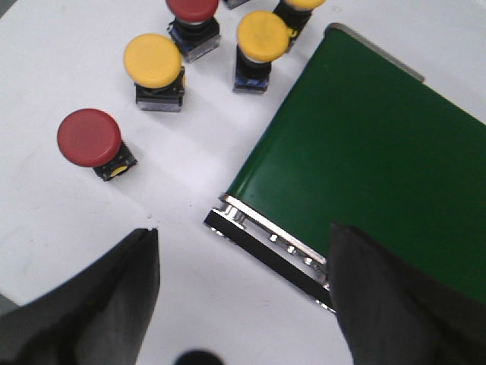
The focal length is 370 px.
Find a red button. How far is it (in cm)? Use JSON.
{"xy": [88, 133], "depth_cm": 23.8}
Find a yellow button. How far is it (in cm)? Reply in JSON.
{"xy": [153, 58], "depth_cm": 25.1}
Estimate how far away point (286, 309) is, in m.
0.309
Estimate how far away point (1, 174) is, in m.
0.297
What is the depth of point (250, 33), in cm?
26.4
